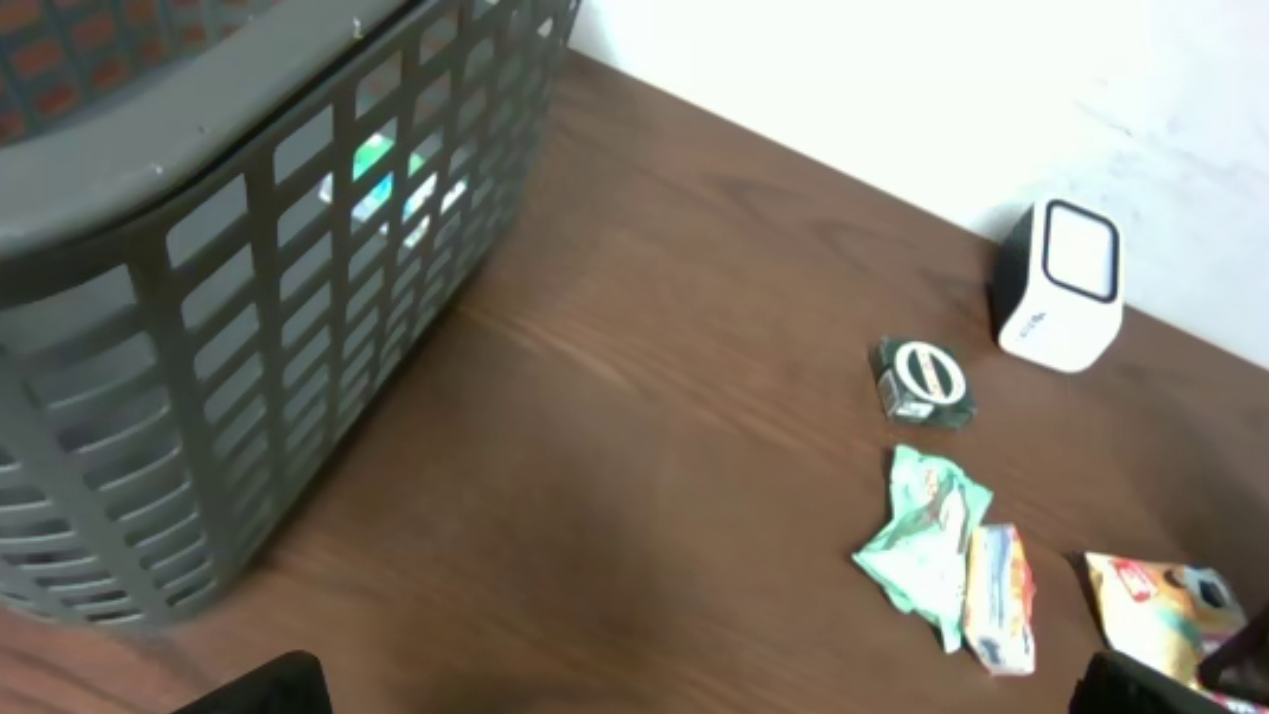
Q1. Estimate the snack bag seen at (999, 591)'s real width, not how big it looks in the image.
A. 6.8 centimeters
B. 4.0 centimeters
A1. B.

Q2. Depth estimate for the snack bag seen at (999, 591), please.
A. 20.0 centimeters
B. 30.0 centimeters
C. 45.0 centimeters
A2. C.

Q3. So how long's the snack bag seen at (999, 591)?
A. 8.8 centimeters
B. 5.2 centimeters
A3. A.

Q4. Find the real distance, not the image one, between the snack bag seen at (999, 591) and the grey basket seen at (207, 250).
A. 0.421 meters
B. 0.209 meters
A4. A.

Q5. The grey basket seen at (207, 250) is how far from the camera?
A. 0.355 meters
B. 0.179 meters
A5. B.

